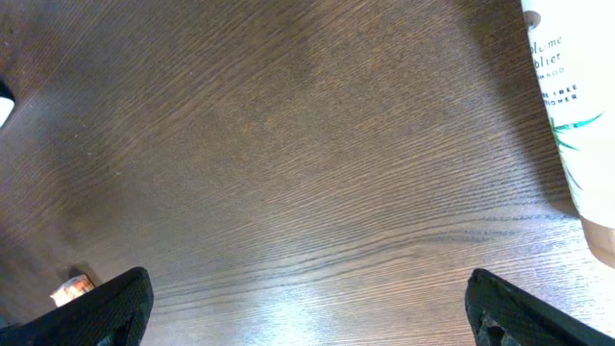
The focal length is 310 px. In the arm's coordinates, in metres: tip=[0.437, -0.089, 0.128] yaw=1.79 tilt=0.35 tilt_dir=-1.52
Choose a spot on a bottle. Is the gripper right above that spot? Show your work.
Bottle: at (571, 25)
Spot straight below the gripper: (372, 156)
Offset right in the image ≈ 0.076 m
Offset up in the image ≈ 0.076 m
Image right, in the arm's axes = (cos(yaw), sin(yaw)) = (cos(1.79), sin(1.79)) = (-0.217, 0.976)
Image up, in the arm's axes = (-sin(yaw), cos(yaw)) = (-0.976, -0.217)
Move = offset right * image right + offset up * image up = 0.076 * (-0.217, 0.976) + 0.076 * (-0.976, -0.217) = (-0.091, 0.058) m
Target = tip + move = (0.437, -0.089) + (-0.091, 0.058) = (0.346, -0.031) m
Length of the move = sqrt((-0.091)^2 + 0.058^2) = 0.108 m
Lined up (within 0.02 m)? 0.108 >= 0.02, so no
